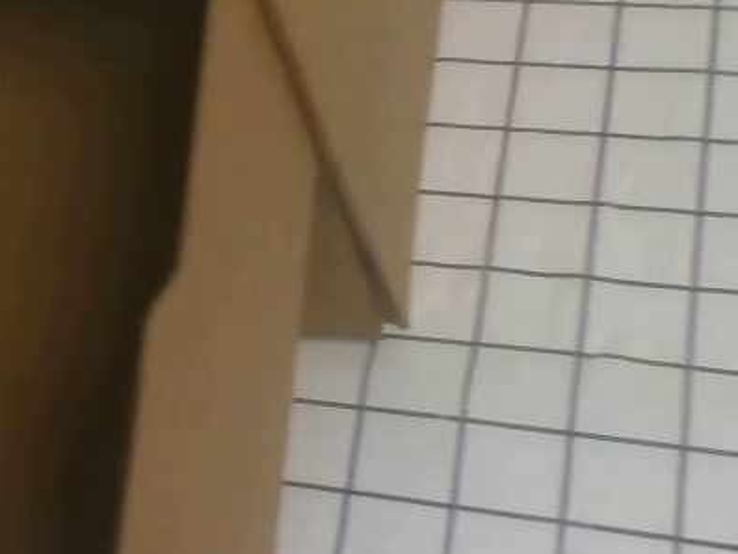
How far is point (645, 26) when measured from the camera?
23.14 inches

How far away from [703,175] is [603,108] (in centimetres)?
6.4

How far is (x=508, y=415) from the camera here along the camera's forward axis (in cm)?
50.7

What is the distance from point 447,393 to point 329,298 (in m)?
0.074

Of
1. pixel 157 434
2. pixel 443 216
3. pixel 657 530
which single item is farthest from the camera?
pixel 443 216

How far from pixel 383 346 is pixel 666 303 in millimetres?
133

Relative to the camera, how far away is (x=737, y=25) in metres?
0.575

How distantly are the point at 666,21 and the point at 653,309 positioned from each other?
165 millimetres

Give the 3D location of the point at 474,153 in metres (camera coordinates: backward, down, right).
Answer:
(-0.576, -0.063, 0.054)

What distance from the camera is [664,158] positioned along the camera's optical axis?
0.550m

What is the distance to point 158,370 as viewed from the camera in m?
0.256

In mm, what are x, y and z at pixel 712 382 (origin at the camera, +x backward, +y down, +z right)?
(-492, 46, 152)

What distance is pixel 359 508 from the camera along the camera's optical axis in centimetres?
50.4

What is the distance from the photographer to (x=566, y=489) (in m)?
0.485

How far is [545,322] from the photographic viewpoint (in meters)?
0.524

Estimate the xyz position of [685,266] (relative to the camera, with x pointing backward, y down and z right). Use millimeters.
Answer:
(-521, -5, 147)

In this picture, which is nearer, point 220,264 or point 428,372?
point 220,264

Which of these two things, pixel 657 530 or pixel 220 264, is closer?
pixel 220 264

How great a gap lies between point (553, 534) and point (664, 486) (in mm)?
52

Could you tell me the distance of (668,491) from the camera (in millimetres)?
474

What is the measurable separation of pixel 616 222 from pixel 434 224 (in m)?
0.089

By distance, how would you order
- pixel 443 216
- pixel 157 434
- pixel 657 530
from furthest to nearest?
pixel 443 216, pixel 657 530, pixel 157 434

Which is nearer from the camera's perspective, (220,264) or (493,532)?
(220,264)
